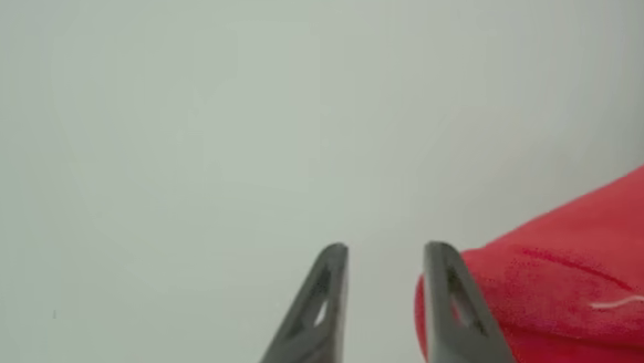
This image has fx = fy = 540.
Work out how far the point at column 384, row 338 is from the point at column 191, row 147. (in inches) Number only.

5.8

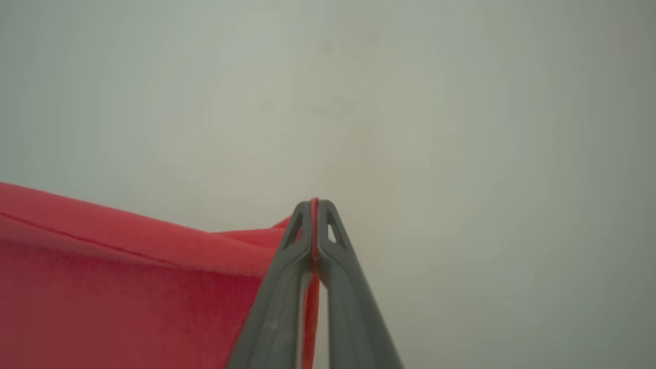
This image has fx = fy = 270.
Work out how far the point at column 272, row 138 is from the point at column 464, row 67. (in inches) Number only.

12.5

